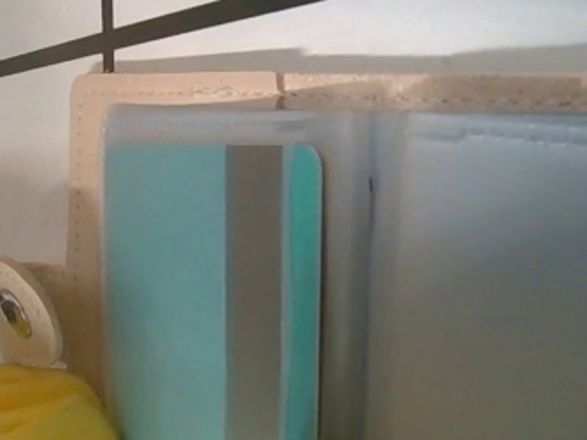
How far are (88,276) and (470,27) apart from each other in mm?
91

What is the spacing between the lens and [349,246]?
0.092 meters

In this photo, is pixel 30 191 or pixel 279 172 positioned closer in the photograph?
pixel 279 172

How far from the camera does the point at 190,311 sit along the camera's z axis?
110mm

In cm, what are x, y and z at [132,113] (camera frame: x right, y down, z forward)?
(-2.8, -1.9, 12.2)

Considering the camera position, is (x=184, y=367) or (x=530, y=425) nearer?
(x=530, y=425)

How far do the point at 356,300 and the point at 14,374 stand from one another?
0.252ft

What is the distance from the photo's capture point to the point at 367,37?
94 millimetres

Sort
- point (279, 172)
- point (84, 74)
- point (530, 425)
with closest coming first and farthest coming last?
point (530, 425), point (279, 172), point (84, 74)

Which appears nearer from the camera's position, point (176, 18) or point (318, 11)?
point (318, 11)

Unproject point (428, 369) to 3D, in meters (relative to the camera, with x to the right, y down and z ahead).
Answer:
(0.017, 0.018, 0.085)

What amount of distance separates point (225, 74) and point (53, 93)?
0.184ft

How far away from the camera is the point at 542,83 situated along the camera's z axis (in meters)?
0.077

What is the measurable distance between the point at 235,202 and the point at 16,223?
8.7 centimetres

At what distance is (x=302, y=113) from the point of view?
97mm

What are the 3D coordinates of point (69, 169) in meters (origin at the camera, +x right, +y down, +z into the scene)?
(-0.048, -0.011, 0.148)

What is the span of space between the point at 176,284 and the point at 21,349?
0.044 m

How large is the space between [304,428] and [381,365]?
0.051ft

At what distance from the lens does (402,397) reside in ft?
0.288

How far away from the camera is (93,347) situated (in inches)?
5.27

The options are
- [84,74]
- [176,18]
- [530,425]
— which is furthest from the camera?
[84,74]

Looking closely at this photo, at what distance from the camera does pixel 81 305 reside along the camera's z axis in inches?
5.50

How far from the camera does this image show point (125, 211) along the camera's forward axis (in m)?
0.121
